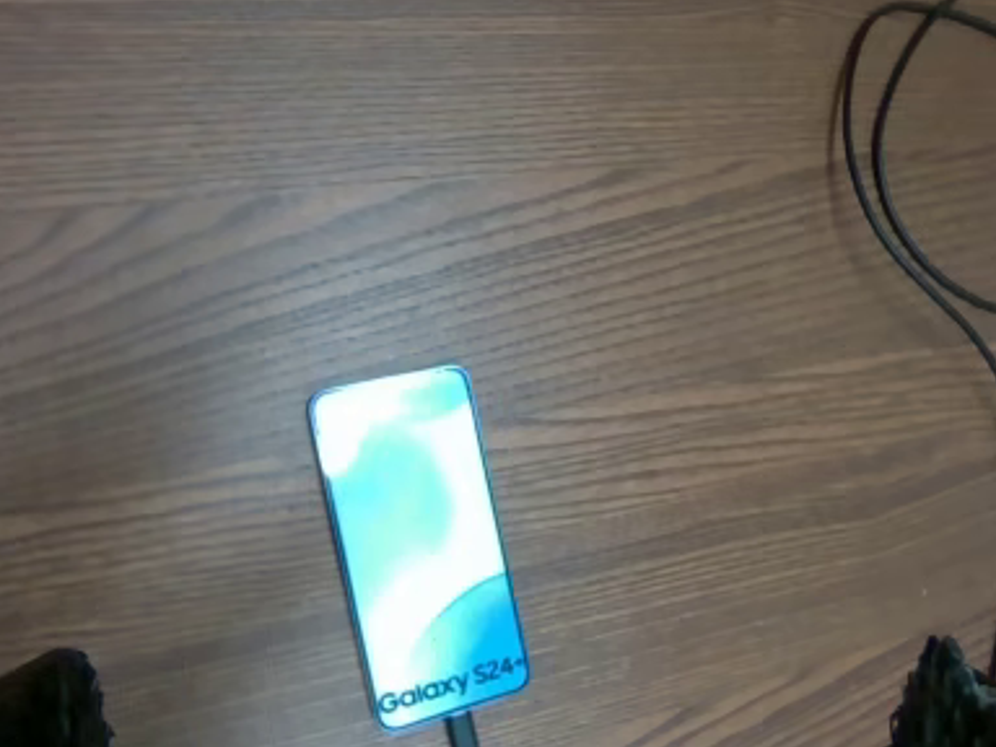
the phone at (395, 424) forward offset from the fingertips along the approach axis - 27 centimetres
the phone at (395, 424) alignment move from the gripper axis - Left by 6 centimetres, down by 11 centimetres
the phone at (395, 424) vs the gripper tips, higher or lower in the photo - Higher
